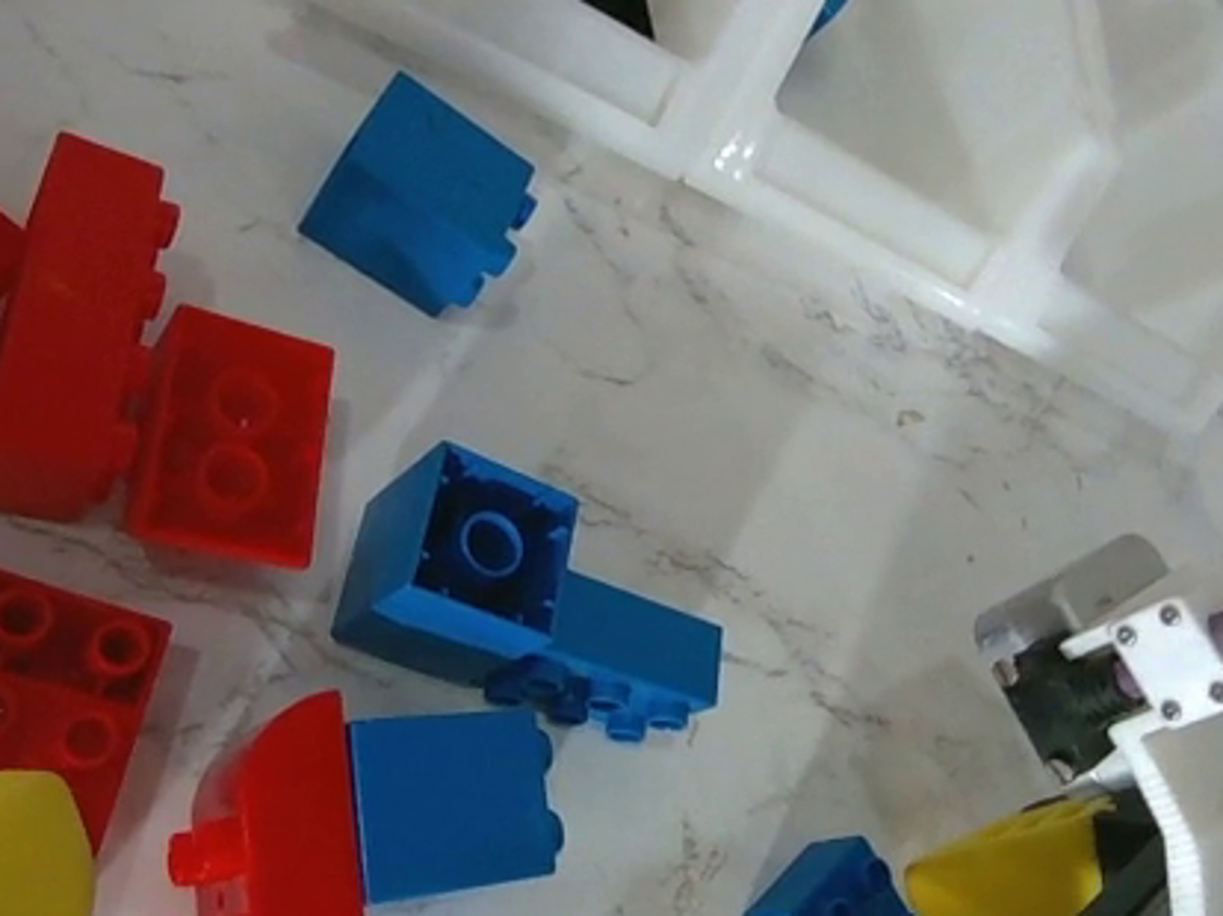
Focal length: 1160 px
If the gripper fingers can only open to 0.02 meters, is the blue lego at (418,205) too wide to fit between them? yes
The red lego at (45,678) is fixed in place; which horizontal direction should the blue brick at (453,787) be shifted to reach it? left
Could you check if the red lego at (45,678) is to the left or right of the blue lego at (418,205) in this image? left
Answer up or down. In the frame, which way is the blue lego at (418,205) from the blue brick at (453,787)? up
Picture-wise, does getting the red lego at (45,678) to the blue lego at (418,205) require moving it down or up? up
